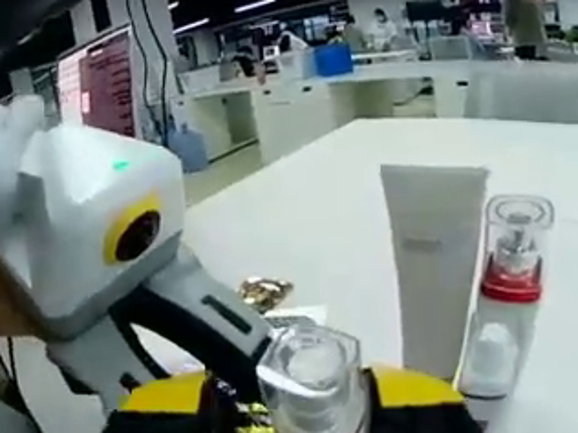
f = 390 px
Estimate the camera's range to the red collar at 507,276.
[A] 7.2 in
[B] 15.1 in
[A] 7.2 in
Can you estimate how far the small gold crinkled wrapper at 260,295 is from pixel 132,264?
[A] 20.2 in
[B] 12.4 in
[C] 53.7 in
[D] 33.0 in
[B] 12.4 in
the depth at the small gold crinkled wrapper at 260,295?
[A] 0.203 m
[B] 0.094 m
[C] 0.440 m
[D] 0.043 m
[C] 0.440 m
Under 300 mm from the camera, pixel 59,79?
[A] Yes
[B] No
[B] No
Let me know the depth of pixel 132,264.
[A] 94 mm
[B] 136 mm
[B] 136 mm
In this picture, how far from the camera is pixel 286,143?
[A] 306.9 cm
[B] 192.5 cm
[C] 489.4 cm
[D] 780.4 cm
[A] 306.9 cm
